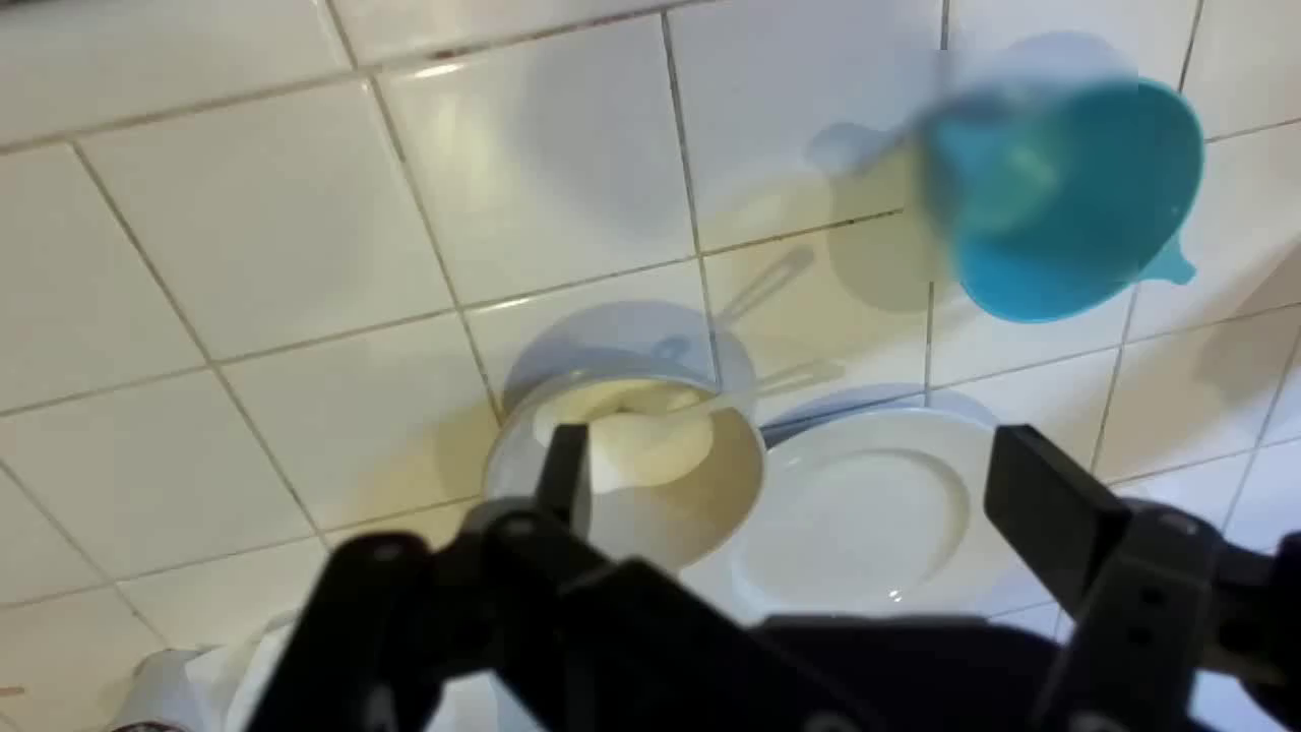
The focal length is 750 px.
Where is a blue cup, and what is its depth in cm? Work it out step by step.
Position in the image: (1063, 148)
Endpoints: (1028, 41), (1101, 301)
Size in the image = √((1101 - 1028)² + (301 - 41)²) = 270 px
Actual size ≈ 11.2 cm
Depth = focal length × actual size / size in the image = 750 × 11.2 / 270 = 31.1 cm
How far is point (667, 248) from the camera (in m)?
0.335
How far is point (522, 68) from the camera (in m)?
0.284
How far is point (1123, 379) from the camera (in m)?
0.426
